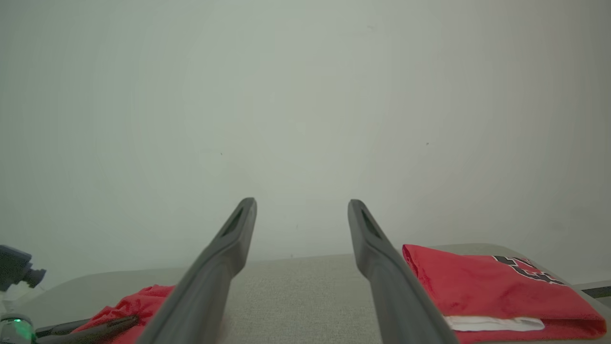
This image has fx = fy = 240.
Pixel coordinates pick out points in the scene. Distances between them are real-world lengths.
<question>Quick check: how far is point (533, 93) from point (301, 259)? Tell me briefly.</question>
<answer>Just about 26.5 in.</answer>
<question>Quick check: how far is point (375, 95) from point (345, 280)? Tell me briefly.</question>
<answer>Just about 17.6 in.</answer>
<question>Quick check: how far is point (45, 185) from point (409, 219)? Tell me briefly.</question>
<answer>Just about 45.4 in.</answer>
<question>What's the depth of point (533, 93) in this frame? Tell me briefly.</question>
<answer>21.2 in.</answer>
